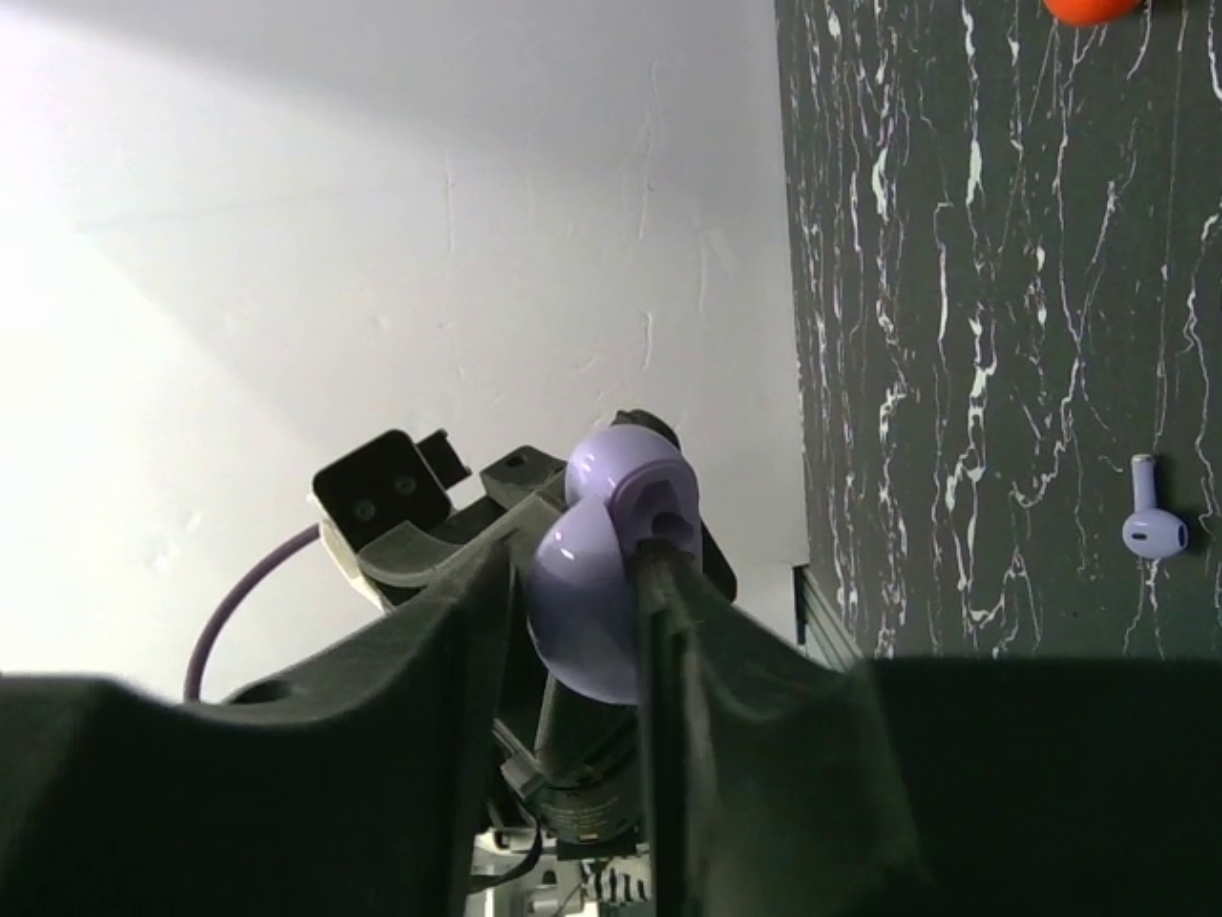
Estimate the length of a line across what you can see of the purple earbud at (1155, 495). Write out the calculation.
Physical size ≈ 3.2 cm
Edge pixels: (1155, 459), (1155, 558)
Size in pixels = 558 - 459 = 99 px
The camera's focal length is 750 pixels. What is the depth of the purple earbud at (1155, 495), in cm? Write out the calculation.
Depth = focal length · physical size / size in pixels = 750 · 3.2 / 99 = 24.2 cm
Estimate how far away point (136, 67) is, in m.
0.710
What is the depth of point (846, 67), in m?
0.490
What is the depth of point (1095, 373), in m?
0.264
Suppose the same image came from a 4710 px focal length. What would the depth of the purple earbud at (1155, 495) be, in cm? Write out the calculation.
Depth = focal length · physical size / size in pixels = 4710 · 3.2 / 99 = 152.2 cm
